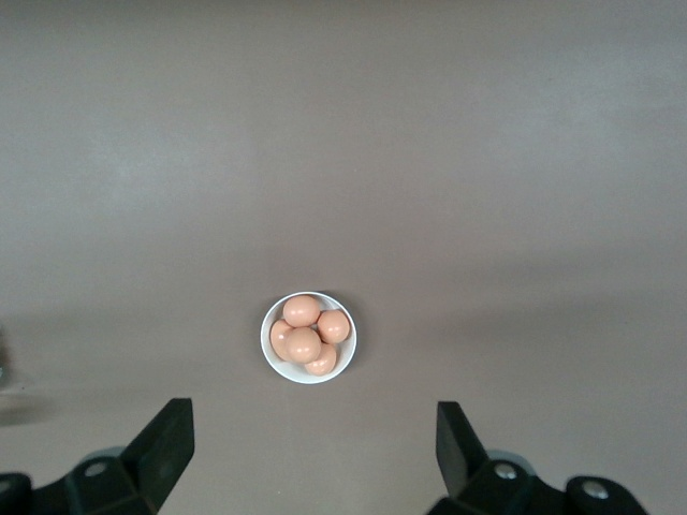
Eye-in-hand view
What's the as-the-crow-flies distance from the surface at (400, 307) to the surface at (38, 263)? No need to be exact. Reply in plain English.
Approximately 49 cm.

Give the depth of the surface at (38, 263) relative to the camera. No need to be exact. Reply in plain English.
The depth is 55 cm.

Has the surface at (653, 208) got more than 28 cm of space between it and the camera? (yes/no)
yes

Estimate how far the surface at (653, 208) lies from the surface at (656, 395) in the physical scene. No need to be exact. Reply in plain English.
About 26 cm, straight-line.

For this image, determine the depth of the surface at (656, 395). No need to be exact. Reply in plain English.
57 cm, roughly.

